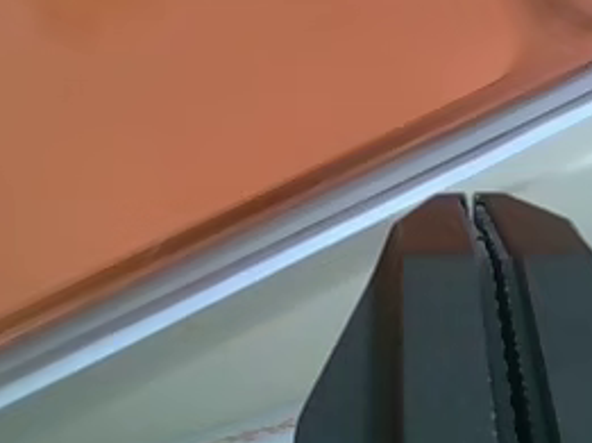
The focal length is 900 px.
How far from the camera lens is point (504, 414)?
0.067m

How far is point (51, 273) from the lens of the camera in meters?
0.112

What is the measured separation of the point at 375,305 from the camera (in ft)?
0.252

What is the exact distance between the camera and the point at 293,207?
118 mm

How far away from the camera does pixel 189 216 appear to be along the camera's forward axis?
11.5 cm
